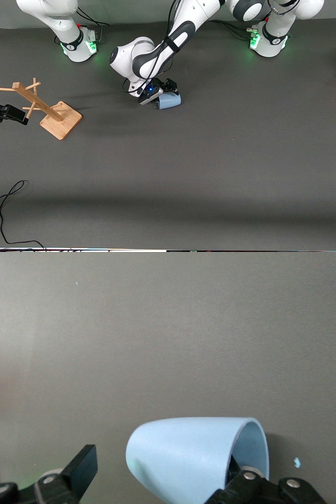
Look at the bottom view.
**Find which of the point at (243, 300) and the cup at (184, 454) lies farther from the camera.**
the point at (243, 300)

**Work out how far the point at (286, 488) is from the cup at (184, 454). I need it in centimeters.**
around 5.8 cm

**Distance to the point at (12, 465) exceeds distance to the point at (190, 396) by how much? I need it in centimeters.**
around 23.3 cm

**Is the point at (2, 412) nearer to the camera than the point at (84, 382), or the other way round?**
the point at (84, 382)

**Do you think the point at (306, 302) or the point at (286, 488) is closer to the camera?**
the point at (286, 488)

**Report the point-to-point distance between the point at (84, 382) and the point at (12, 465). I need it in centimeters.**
around 30.8 cm

